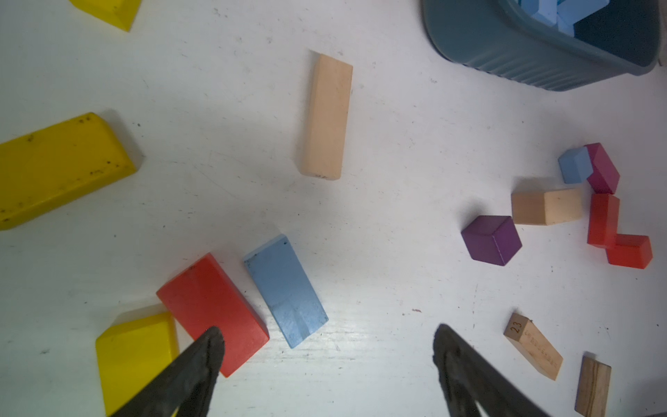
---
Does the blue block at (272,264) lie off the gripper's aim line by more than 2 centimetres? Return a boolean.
True

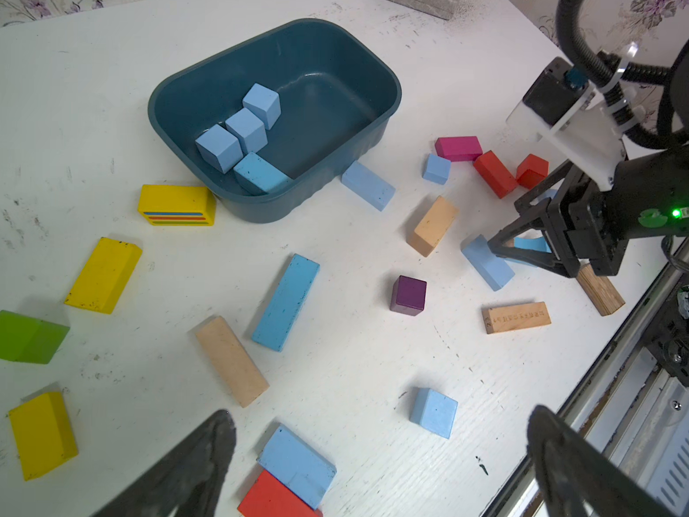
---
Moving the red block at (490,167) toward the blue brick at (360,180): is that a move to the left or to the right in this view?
Left

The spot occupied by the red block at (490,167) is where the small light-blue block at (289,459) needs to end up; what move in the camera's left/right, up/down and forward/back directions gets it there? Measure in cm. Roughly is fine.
22 centimetres right, 27 centimetres up and 16 centimetres forward

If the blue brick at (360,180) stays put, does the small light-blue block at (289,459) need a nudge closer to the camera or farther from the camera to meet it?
Farther

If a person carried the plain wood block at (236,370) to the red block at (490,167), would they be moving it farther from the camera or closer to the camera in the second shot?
Farther

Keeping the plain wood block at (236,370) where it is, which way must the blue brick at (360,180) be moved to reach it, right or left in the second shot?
Left

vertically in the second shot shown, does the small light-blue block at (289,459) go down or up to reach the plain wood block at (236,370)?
Up

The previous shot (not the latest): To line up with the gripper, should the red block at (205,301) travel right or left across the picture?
Right

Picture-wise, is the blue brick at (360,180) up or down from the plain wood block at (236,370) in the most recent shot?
Up

